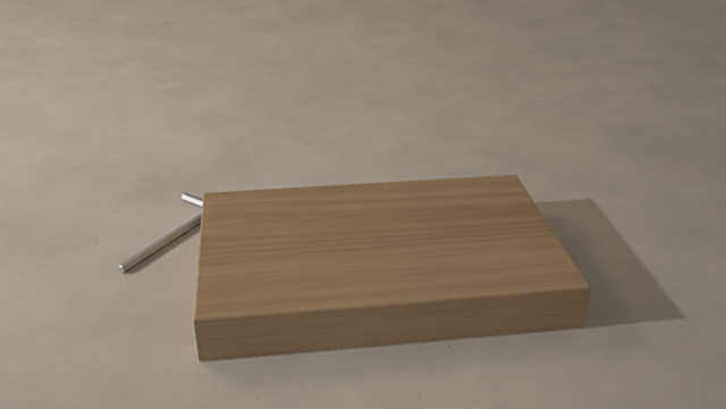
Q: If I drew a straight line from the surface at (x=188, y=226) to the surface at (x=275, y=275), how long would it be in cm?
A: 10.7
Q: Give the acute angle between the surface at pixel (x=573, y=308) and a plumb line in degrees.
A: 0
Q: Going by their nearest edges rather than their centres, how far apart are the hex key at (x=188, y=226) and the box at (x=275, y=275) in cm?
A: 0.6
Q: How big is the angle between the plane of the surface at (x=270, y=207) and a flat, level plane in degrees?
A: 0
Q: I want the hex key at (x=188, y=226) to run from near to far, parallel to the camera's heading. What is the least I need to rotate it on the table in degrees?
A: 32
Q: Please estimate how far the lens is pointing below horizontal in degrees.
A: 31
